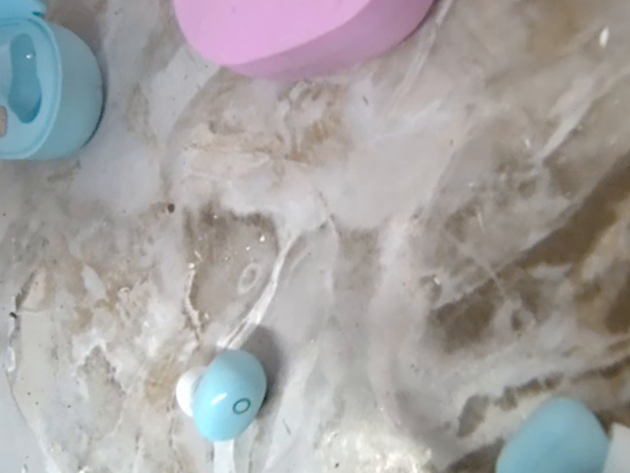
Could the gripper sweep through the whole left half of the photo and hit the blue charging case @ 26,97?
yes

With the least rotation, the arm should get the blue charging case @ 26,97 off the edge of the image. Should the camera yaw right or left?
right

